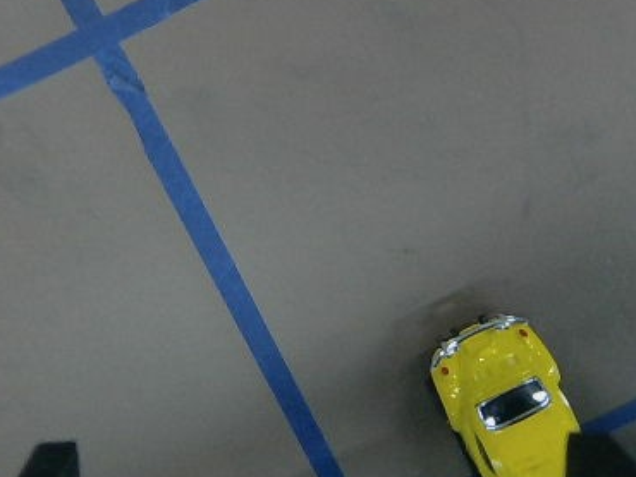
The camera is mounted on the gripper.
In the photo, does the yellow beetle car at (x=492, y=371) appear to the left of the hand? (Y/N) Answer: N
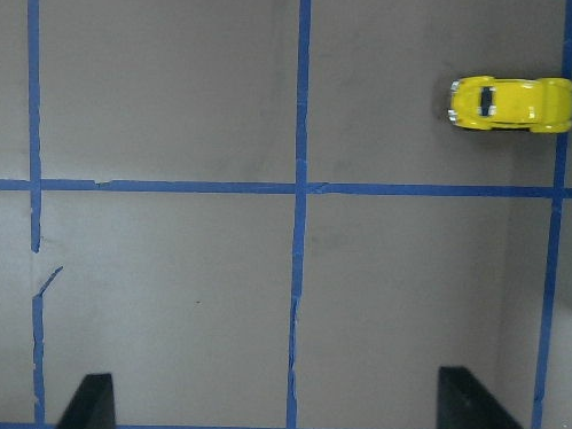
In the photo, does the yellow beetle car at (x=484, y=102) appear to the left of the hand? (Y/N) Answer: N
